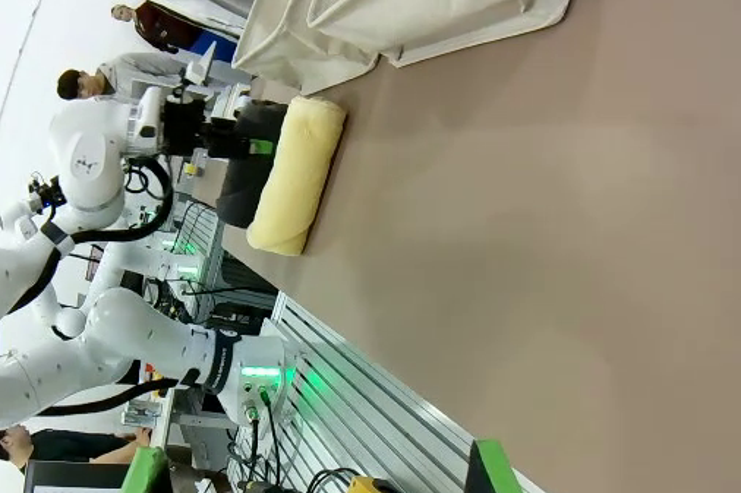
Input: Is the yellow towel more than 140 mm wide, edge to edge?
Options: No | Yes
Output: No
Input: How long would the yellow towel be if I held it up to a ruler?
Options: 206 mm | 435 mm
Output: 206 mm
